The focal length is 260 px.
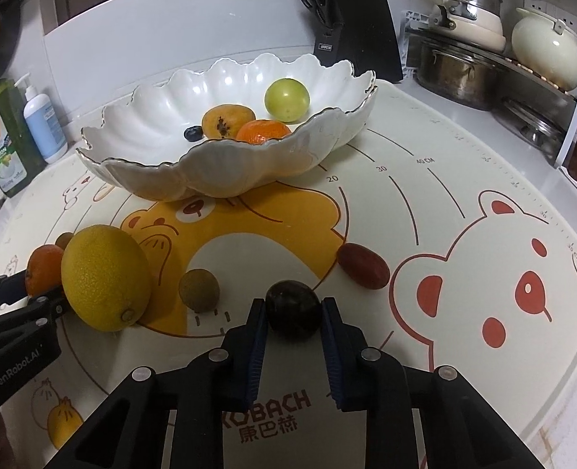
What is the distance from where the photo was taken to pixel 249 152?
0.411 ft

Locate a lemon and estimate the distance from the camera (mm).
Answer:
[107, 279], 99 mm

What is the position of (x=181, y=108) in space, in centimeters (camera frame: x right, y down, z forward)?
(-14.0, -16.4, 29.0)

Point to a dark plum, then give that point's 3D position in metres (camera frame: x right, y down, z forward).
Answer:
(293,309), at (0.002, 0.032, 0.108)

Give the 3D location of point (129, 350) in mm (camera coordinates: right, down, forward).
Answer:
(-91, 65, 116)

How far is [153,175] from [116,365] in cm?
11.0

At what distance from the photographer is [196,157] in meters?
0.116

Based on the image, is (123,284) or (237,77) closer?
(123,284)

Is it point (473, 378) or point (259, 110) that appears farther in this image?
point (259, 110)

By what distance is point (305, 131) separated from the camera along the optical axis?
0.423ft

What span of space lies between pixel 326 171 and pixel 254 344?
0.547ft

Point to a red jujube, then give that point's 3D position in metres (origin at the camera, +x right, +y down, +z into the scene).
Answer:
[364, 265], at (0.040, 0.016, 0.132)

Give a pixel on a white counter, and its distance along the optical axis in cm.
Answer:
[477, 125], 31.0 cm

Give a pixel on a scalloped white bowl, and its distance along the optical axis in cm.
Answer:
(155, 177), 12.9 cm

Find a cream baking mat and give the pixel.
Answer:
(464, 284)

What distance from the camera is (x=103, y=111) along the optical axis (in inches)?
8.19

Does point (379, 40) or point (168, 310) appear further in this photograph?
point (379, 40)

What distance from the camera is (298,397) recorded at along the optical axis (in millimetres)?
101

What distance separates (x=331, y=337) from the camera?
0.282ft

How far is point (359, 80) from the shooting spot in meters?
0.215

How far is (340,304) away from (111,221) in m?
0.198

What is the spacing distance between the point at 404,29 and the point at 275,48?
280 millimetres

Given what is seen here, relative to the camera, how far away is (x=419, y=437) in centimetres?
7.9
